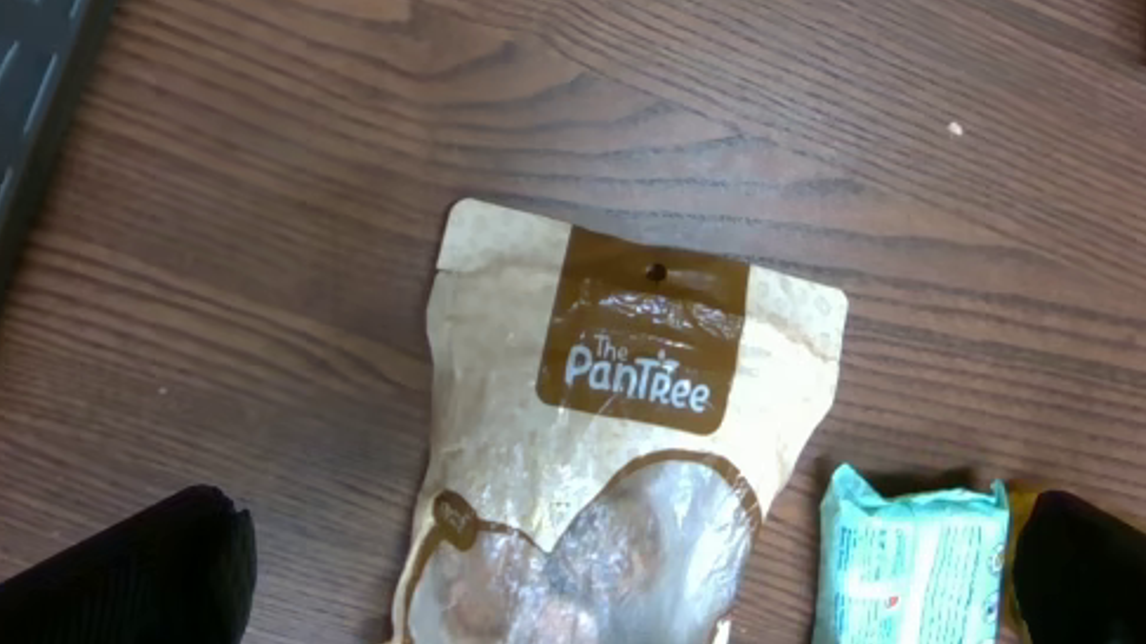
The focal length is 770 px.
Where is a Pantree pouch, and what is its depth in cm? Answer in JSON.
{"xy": [637, 359], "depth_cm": 27.0}
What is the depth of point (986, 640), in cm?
29.9
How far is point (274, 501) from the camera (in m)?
0.286
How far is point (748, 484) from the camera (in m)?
0.288
